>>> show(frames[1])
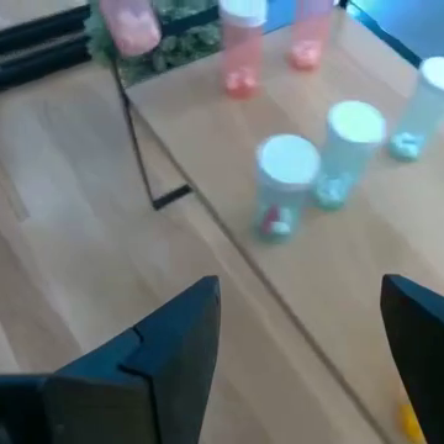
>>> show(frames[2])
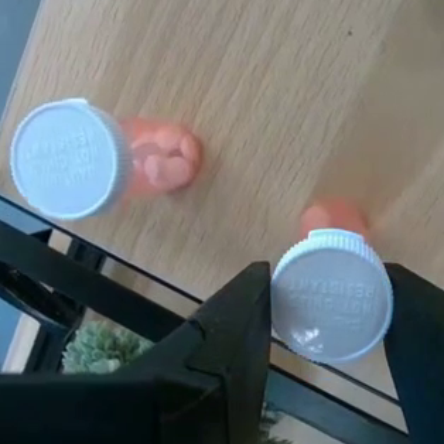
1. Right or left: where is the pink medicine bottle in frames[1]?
Right
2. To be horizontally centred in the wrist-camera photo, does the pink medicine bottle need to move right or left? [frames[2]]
Right
